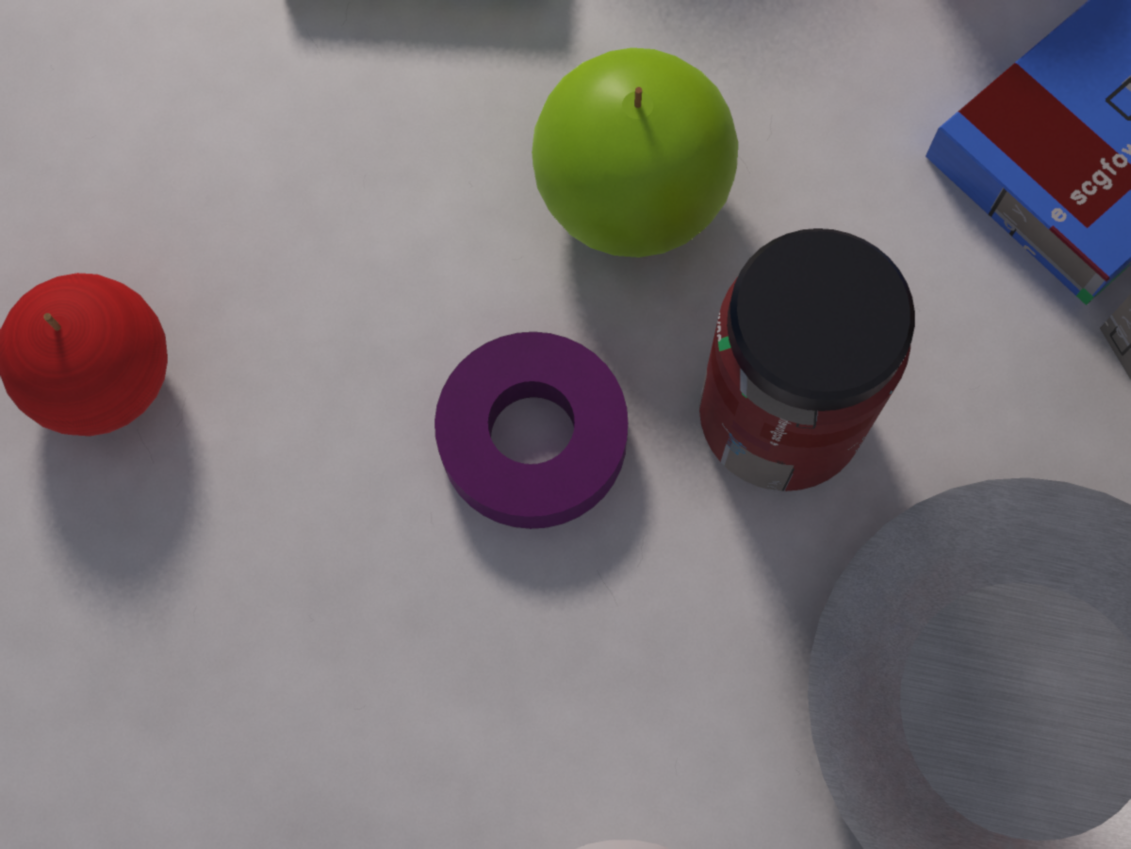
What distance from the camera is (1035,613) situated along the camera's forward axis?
1.724 ft

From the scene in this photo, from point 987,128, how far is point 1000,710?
22.1 cm

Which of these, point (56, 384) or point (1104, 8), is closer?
point (56, 384)

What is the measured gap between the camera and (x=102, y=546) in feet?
1.78

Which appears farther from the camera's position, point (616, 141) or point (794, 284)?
point (616, 141)

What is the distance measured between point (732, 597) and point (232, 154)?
0.882ft

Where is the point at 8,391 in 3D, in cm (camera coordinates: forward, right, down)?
(52.1, -19.9, -1.2)

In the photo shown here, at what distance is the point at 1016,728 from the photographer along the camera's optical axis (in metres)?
0.51

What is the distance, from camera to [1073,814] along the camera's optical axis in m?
0.50

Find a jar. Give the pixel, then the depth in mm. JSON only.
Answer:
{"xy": [805, 357], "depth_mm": 448}

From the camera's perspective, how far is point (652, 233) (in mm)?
529

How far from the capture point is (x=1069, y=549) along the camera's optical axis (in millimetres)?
525

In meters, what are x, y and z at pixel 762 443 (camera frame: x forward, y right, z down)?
(0.493, 0.067, 0.007)

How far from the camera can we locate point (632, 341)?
564mm

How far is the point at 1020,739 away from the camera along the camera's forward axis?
0.51 meters

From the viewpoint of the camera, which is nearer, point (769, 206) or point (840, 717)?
point (840, 717)

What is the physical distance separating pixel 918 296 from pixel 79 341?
31.4 centimetres

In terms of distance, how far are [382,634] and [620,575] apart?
0.09 meters
